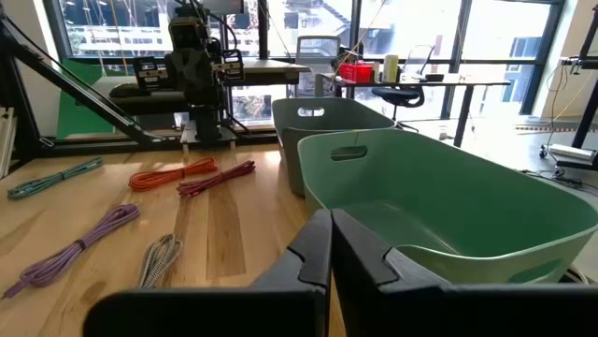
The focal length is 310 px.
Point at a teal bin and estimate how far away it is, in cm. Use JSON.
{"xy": [478, 220], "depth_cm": 35.0}
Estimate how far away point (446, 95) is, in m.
4.345
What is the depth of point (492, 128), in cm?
409.5
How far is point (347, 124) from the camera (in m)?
0.689
